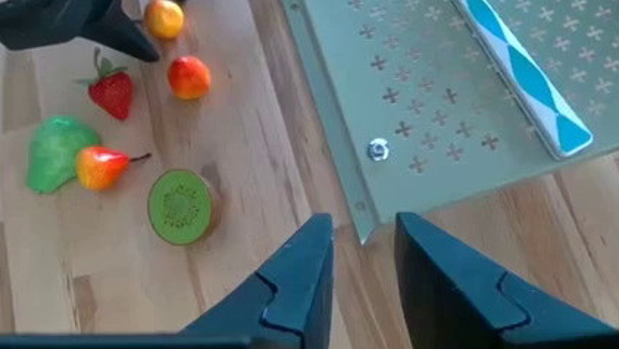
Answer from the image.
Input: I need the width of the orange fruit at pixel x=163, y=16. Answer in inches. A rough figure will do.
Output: 1 in
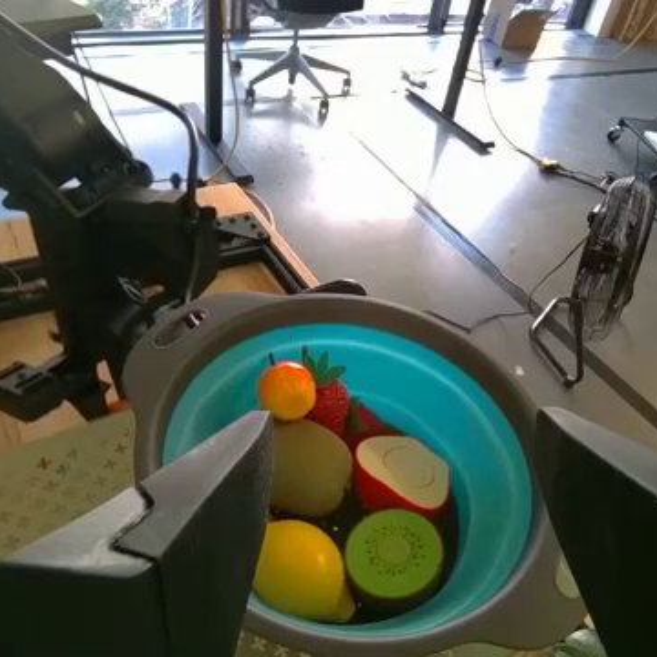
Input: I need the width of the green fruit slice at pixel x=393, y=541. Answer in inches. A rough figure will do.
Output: 2 in
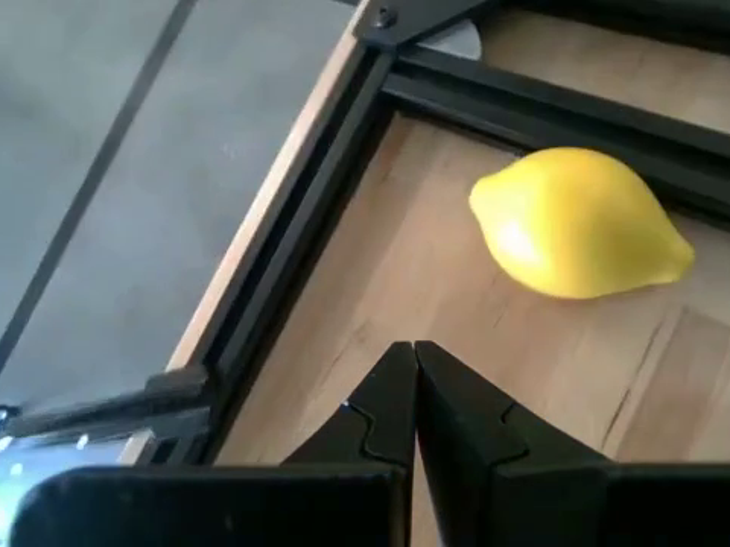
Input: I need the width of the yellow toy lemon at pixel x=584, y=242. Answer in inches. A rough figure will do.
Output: 2 in
